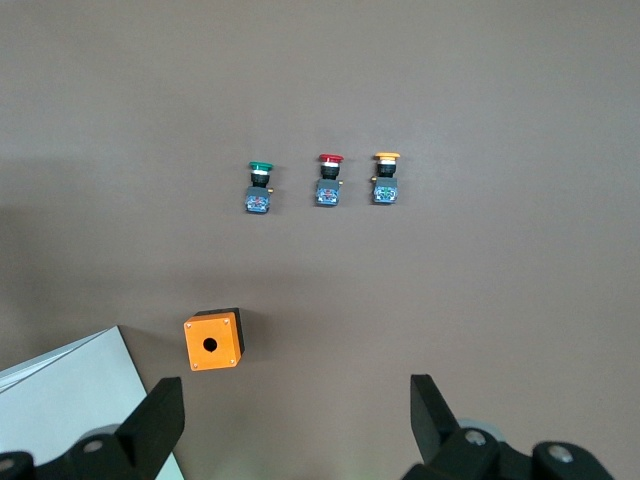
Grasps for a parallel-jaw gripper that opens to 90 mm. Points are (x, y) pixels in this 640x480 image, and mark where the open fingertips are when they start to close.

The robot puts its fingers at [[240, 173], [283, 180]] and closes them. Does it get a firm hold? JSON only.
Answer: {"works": true}

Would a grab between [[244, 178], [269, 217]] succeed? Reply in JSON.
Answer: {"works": true}

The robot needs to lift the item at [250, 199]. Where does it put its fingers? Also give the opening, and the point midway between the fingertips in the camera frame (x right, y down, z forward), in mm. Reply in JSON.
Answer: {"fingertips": [[243, 185], [280, 190]], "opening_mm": 59, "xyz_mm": [-97, -86, 622]}

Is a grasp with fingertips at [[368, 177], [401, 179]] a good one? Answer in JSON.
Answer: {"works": true}

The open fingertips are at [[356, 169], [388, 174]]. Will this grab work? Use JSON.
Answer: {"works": false, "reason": "finger_hits_object"}

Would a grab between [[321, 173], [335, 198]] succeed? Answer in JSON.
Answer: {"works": false, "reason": "too_narrow"}

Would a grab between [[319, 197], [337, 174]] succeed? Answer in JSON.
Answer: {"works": false, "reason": "too_narrow"}

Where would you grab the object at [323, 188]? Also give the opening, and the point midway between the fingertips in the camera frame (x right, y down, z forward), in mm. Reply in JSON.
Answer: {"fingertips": [[312, 178], [345, 182]], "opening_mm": 54, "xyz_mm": [11, -98, 619]}

